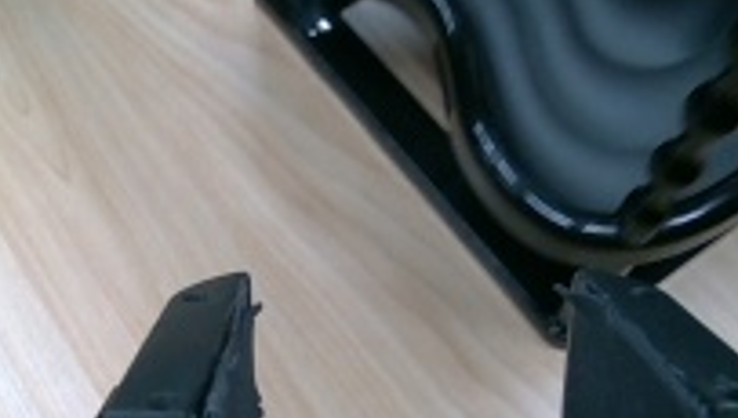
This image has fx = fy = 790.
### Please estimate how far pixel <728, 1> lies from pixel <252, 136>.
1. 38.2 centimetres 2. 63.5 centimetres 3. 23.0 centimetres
3

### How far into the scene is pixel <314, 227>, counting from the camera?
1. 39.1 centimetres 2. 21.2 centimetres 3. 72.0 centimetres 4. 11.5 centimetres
1

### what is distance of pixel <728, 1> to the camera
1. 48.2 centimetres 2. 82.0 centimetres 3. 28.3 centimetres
3

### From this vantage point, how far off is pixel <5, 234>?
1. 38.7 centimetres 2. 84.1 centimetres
1

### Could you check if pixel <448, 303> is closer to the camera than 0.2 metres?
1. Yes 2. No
2

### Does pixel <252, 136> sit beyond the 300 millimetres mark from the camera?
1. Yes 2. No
1

